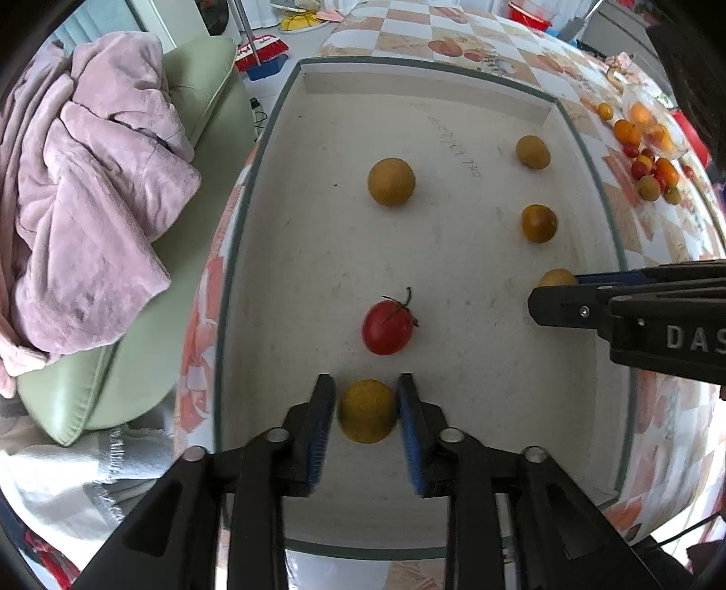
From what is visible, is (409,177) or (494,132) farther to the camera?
(494,132)

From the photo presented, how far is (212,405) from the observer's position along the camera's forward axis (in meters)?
0.096

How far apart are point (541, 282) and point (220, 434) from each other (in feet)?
0.560

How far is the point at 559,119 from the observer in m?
0.144

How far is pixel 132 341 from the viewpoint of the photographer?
0.400 m

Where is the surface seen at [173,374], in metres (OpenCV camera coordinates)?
(-0.477, 0.159, 0.562)

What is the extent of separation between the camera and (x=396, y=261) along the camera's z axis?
14.0 cm

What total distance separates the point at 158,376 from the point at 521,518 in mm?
698

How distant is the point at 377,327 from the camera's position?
0.115m

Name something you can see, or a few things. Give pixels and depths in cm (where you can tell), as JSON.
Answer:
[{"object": "yellow-brown fruit", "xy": [366, 410], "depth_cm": 10.5}, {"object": "white tray", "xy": [453, 73]}]

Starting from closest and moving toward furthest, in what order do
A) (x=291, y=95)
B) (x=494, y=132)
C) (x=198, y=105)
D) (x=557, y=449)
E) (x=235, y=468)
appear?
(x=235, y=468) < (x=557, y=449) < (x=291, y=95) < (x=494, y=132) < (x=198, y=105)

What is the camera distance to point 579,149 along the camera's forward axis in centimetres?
13.2

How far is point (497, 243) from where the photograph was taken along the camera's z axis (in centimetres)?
14.2

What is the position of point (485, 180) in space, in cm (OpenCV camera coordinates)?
(7.5, -8.1, 15.1)

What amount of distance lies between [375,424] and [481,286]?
0.087 m

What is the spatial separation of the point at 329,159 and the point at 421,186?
5.9cm

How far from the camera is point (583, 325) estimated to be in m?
0.091

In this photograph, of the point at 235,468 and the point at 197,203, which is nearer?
the point at 235,468
